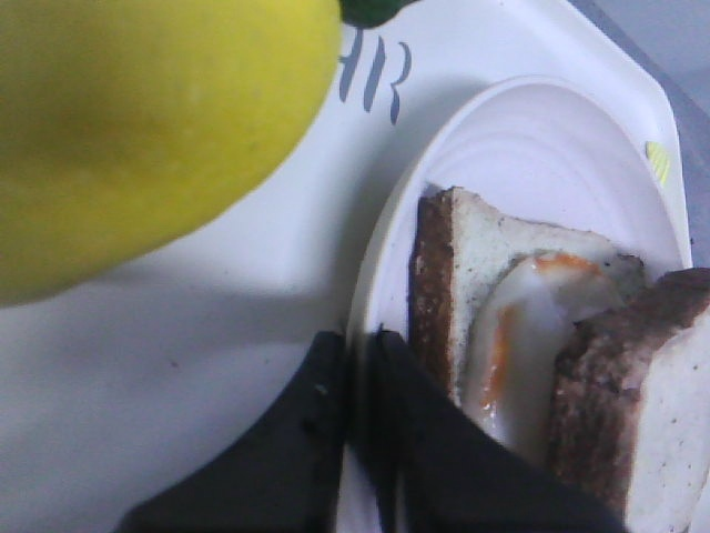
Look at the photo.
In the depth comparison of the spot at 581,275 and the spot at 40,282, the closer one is the spot at 40,282.
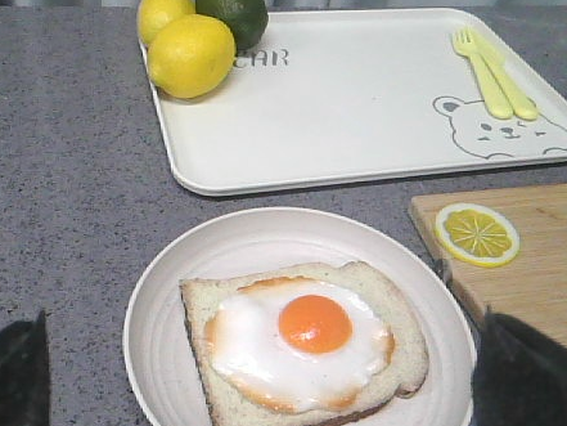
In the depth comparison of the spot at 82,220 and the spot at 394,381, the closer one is the spot at 394,381.
